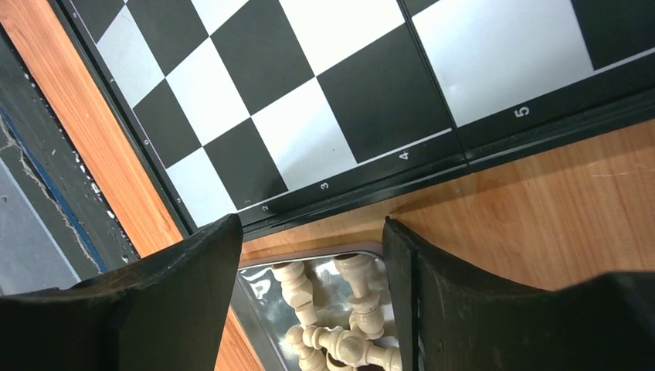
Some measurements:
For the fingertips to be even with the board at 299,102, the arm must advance 42 mm.
